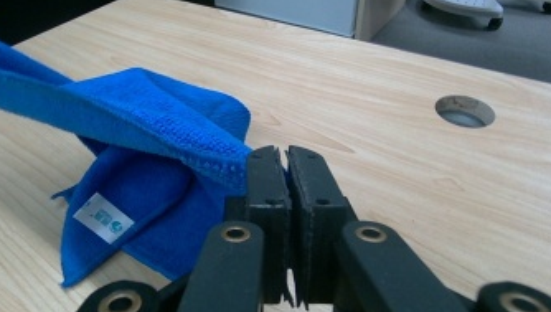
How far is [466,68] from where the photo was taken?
39.2 centimetres

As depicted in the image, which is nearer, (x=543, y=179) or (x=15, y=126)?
(x=543, y=179)

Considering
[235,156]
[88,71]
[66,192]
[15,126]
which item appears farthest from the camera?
[88,71]

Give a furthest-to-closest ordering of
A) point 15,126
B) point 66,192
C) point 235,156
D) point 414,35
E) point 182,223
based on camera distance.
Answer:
point 414,35
point 15,126
point 66,192
point 182,223
point 235,156

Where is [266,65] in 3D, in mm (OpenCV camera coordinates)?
(-11, -104, 410)

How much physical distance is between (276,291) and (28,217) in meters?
0.261

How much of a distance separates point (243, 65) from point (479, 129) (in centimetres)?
24.5

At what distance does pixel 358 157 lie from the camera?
0.299 m

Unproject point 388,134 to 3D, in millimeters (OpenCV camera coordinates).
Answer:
(97, -19, 318)

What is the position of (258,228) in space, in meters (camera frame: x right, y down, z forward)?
(-0.004, 0.014, 0.071)

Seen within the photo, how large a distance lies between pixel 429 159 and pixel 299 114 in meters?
0.119

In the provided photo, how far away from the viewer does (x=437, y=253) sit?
9.25 inches

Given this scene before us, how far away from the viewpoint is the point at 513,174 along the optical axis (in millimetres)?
283

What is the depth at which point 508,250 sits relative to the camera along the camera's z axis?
0.776 feet

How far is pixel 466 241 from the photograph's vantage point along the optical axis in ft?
0.790

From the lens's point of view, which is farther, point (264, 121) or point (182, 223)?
point (264, 121)

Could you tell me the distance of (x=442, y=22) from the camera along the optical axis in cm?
174.4

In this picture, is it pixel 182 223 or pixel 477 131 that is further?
pixel 477 131

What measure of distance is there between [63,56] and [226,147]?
437 mm

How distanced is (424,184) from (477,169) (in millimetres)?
46

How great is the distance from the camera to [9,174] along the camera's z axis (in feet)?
0.964

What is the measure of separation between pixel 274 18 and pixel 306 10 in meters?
0.178

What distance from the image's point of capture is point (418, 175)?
283 mm
